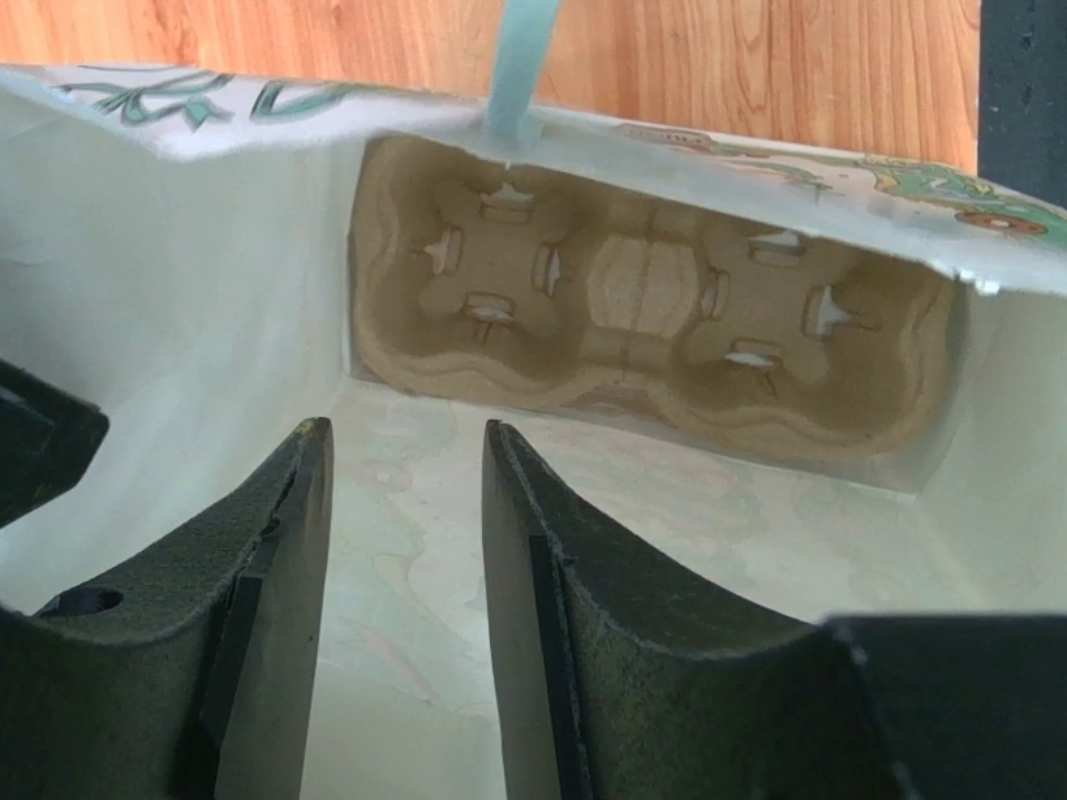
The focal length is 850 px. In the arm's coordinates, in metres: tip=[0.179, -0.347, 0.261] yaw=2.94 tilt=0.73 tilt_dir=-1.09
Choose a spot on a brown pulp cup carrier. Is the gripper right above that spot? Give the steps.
Brown pulp cup carrier: at (644, 302)
Where the gripper would land: (668, 246)
Gap right in the picture ≈ -0.006 m
Gap up in the picture ≈ -0.022 m
Picture right, in the arm's axes = (cos(yaw), sin(yaw)) = (cos(2.94), sin(2.94)) = (-0.980, 0.200)
Picture up, in the arm's axes = (-sin(yaw), cos(yaw)) = (-0.200, -0.980)
Move = gap right × picture right + gap up × picture up = -0.006 × (-0.980, 0.200) + (-0.022) × (-0.200, -0.980) = (0.010, 0.020) m
Target = tip + move = (0.179, -0.347) + (0.010, 0.020) = (0.189, -0.327) m
Length of the move = √(0.010² + 0.020²) = 0.022 m
Lined up (within 0.02 m)? 0.022 ≥ 0.02, so no
